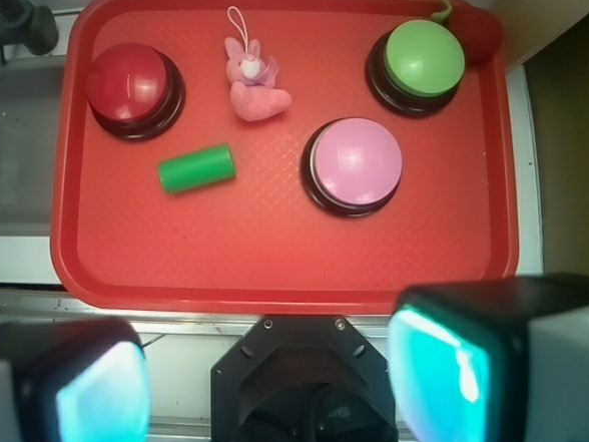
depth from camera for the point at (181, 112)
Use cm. 29.8
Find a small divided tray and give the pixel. small divided tray not visible
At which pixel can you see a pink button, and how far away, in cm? (356, 163), 27.0 cm
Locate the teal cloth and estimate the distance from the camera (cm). can't see any teal cloth
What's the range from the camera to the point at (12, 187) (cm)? 28.3
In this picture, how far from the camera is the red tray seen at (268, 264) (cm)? 29.3
